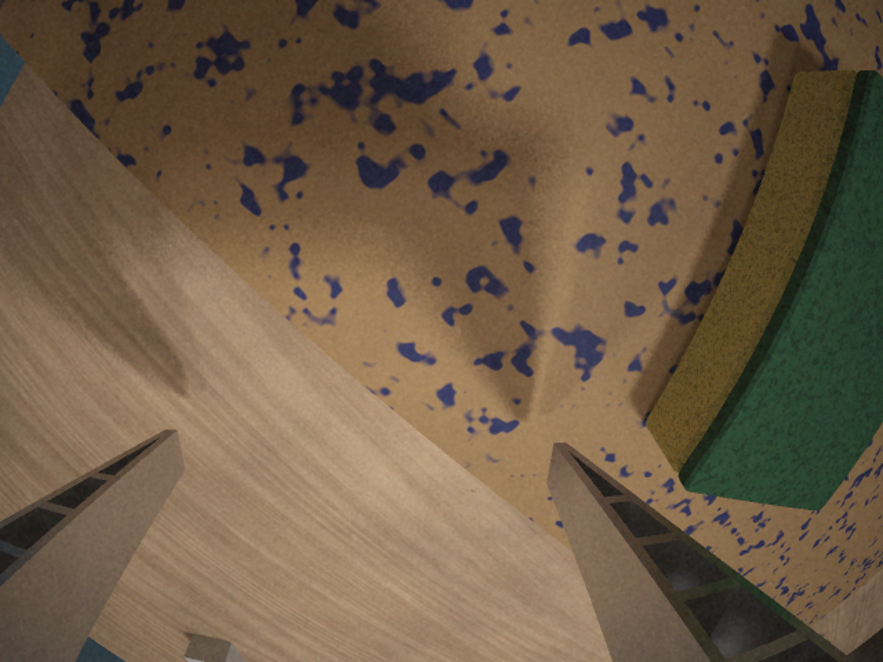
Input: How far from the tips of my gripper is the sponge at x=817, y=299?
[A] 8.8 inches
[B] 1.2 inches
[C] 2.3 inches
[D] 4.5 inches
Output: D
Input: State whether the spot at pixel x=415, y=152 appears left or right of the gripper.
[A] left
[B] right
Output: B
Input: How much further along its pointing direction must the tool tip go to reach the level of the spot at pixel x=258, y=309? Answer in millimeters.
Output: 18 millimeters.
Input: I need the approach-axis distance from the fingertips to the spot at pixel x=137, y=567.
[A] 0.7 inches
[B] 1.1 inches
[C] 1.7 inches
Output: C
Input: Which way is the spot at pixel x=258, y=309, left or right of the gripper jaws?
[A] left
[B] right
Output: A
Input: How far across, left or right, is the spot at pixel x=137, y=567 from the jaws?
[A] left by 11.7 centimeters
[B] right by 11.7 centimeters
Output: A
